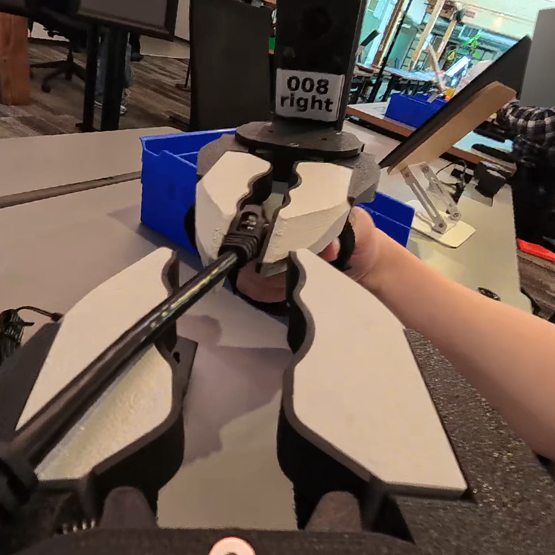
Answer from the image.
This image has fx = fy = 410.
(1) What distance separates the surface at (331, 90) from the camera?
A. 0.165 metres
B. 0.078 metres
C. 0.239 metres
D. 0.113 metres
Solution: C. 0.239 metres
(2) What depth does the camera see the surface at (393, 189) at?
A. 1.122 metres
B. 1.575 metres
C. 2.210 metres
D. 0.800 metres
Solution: A. 1.122 metres
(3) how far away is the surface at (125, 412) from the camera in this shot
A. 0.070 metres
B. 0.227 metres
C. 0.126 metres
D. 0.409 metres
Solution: A. 0.070 metres
